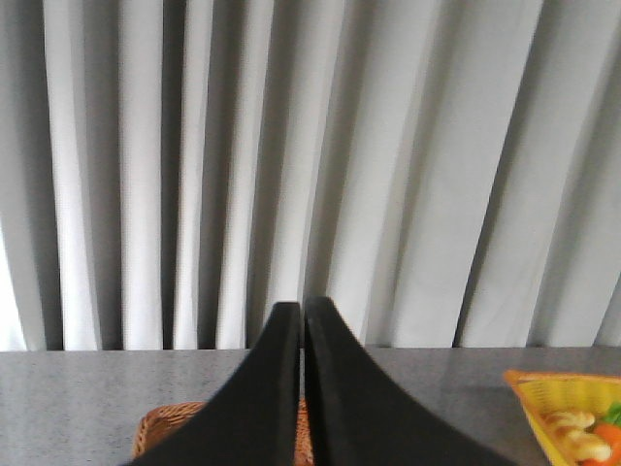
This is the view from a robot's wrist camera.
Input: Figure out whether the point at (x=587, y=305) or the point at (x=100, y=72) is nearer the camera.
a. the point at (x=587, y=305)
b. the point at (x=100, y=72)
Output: b.
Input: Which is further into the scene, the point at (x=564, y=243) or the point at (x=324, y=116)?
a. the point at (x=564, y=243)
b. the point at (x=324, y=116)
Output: a.
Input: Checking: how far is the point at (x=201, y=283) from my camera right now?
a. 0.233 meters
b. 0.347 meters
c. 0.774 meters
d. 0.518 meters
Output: c.
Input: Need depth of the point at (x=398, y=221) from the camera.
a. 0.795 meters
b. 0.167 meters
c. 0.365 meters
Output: a.
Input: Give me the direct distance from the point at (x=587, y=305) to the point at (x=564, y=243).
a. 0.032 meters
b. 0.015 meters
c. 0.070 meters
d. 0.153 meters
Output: d.
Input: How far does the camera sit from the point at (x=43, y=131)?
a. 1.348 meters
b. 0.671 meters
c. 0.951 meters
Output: b.
